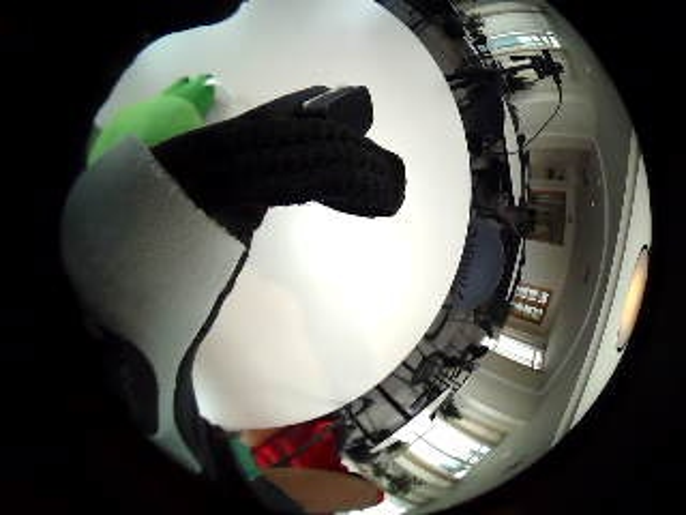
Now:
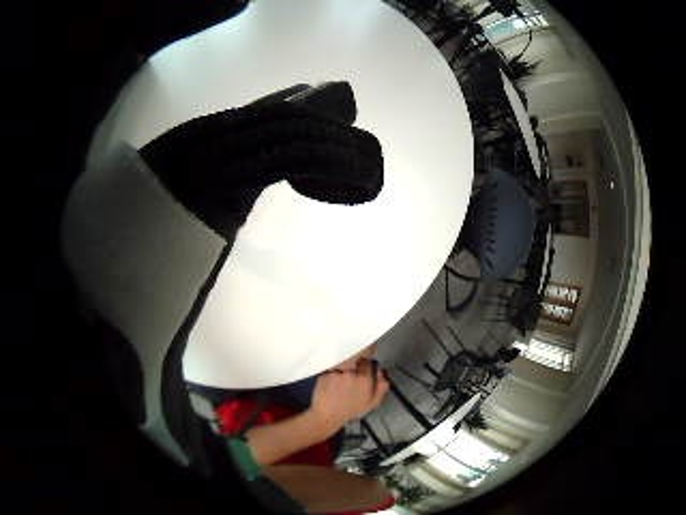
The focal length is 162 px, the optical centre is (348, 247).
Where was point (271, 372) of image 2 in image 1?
[317, 416]
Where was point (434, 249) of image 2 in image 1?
[417, 333]
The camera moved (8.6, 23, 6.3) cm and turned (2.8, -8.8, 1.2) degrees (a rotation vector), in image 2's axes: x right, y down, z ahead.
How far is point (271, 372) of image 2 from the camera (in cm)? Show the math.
Match in image 1: (317, 416)
Lens distortion: too large to triangulate
Depth ≈ 18.2 cm
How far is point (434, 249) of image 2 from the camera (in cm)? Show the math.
Match in image 1: (417, 333)
Lens distortion: too large to triangulate
Depth ≈ 26.0 cm
